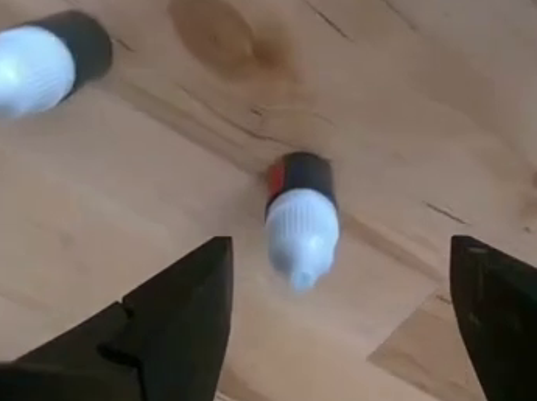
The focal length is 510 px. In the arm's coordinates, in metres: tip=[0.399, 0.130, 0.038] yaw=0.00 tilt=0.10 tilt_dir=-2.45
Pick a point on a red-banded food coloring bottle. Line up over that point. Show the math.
Red-banded food coloring bottle: pixel (302, 213)
Spot straight below the gripper: (343, 234)
Gap right in the image ≈ -0.010 m
Gap up in the image ≈ 0.004 m
Image right, in the arm's axes = (cos(yaw), sin(yaw)) = (cos(0.00), sin(0.00)) = (1.000, 0.000)
Image up, in the arm's axes = (-sin(yaw), cos(yaw)) = (0.000, 1.000)
Move = gap right × image right + gap up × image up = -0.010 × (1.000, 0.000) + 0.004 × (0.000, 1.000) = (-0.010, 0.004) m
New position = tip + move = (0.399, 0.130) + (-0.010, 0.004) = (0.389, 0.134) m
Distance to move = √((-0.010)² + 0.004²) = 0.011 m
Lined up to begin with (within 0.02 m)? 0.011 < 0.02, so yes
